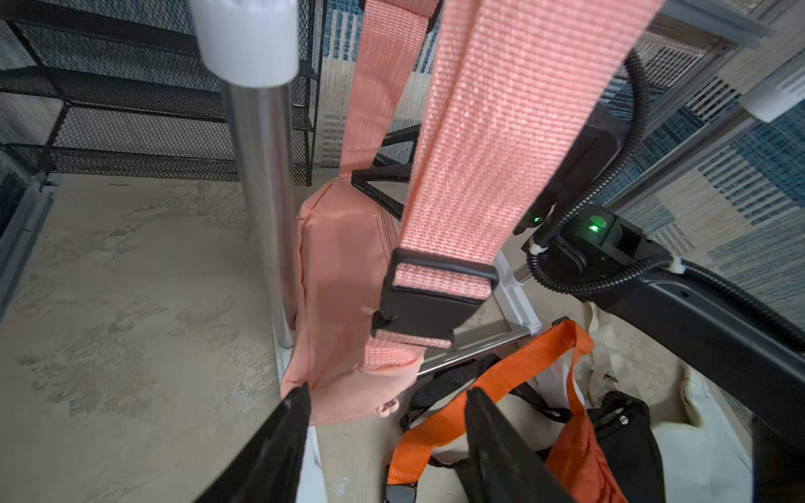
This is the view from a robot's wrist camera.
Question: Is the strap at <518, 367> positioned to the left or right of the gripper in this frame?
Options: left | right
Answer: right

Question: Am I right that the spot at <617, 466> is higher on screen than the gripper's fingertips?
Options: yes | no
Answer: no

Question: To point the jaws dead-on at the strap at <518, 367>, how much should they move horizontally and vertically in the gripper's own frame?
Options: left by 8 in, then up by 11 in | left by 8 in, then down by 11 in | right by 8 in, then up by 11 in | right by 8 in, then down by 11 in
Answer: right by 8 in, then down by 11 in

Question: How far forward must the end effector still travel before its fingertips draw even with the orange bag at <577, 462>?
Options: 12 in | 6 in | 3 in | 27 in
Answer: 6 in

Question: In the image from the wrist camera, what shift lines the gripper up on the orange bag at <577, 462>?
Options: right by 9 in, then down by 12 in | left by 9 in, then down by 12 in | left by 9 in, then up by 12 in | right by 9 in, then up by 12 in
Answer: right by 9 in, then down by 12 in

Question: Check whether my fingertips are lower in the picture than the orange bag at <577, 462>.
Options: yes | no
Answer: no

